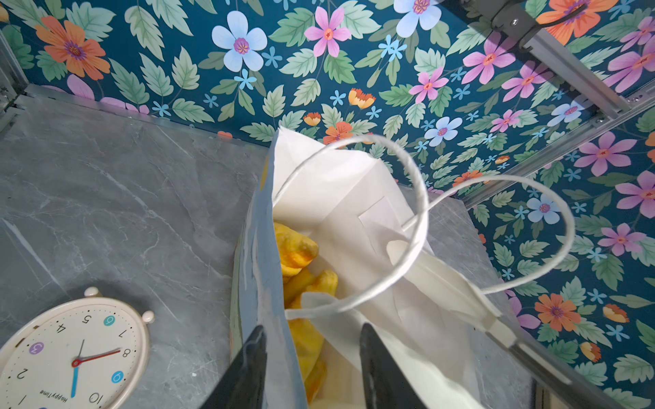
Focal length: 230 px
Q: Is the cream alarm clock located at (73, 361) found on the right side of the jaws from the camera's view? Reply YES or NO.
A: NO.
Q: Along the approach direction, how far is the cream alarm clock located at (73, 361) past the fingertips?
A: 88 millimeters.
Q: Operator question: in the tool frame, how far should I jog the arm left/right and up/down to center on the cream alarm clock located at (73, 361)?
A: Left: 252 millimeters; down: 156 millimeters.
